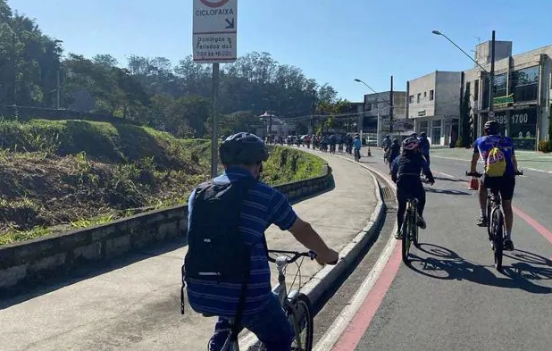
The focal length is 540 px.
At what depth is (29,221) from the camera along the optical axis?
12.5 metres

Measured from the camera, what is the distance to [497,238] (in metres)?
6.75

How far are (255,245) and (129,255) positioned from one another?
4770mm

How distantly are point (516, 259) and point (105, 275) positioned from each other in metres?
5.41

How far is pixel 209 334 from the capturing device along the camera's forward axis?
4512 millimetres

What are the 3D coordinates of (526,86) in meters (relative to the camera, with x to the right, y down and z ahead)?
(21.59, -7.70, 46.43)

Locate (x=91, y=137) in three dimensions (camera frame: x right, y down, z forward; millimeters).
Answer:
(-7750, -1576, 22581)

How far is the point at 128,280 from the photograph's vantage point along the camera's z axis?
19.3ft

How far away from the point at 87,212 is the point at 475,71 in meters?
51.2

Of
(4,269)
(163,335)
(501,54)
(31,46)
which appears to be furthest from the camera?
(31,46)

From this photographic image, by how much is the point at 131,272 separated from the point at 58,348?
2183 mm

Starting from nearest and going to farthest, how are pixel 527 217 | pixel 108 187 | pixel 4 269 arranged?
pixel 4 269 → pixel 527 217 → pixel 108 187

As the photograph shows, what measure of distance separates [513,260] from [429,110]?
2373 inches

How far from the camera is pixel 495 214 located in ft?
23.1

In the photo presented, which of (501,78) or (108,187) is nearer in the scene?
(108,187)

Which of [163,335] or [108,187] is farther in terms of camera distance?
[108,187]

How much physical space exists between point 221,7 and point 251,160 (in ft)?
10.2

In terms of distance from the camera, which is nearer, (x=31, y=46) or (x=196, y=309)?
(x=196, y=309)

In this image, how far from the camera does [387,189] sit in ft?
55.3

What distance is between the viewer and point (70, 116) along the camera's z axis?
95.6ft

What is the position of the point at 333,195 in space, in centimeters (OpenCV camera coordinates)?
(160, 55, 1498)

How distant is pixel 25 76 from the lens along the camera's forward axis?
63.0 meters

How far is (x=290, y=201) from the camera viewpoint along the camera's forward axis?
43.7 ft
